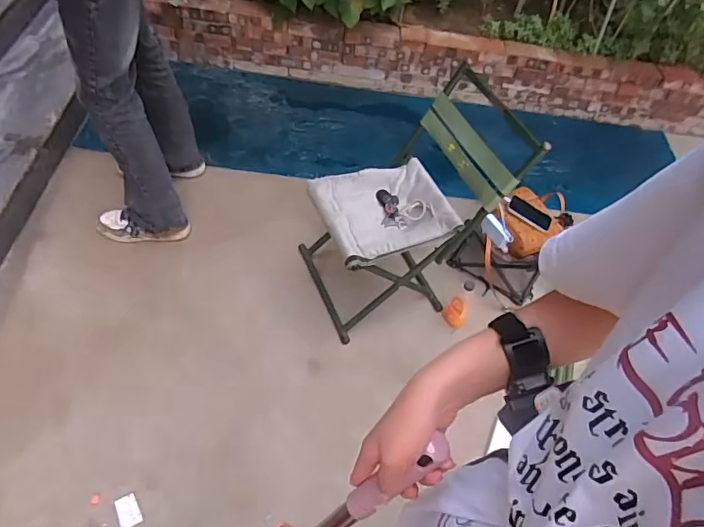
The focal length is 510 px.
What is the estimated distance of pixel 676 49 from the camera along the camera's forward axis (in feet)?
6.670

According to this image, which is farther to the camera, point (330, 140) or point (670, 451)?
point (330, 140)

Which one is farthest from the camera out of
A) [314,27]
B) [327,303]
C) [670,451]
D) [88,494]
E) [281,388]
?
[314,27]

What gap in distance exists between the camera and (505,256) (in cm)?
155.6

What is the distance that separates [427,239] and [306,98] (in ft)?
3.668

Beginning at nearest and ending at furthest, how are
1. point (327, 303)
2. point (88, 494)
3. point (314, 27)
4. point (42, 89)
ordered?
point (88, 494), point (327, 303), point (42, 89), point (314, 27)

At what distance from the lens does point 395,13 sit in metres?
1.968

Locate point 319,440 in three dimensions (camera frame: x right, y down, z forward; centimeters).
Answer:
(-8.2, 46.4, 135.5)

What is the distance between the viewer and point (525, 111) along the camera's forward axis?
224.1cm

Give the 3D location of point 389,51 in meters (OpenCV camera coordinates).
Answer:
(0.158, -0.887, 2.084)

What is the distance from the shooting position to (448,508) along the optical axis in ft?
1.394

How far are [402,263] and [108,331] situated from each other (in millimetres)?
827

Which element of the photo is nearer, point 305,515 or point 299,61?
point 305,515

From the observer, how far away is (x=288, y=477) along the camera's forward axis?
1.300m

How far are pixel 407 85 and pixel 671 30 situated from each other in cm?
110.0

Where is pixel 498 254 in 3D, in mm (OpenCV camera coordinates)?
(459, -30, 1563)

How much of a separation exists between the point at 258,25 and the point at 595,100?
4.772 ft

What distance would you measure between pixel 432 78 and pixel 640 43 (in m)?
0.836

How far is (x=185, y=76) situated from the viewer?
2.098 meters

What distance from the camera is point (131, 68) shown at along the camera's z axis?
1.328m

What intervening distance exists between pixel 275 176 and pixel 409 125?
635 mm

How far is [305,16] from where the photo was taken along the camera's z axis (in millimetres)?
1961
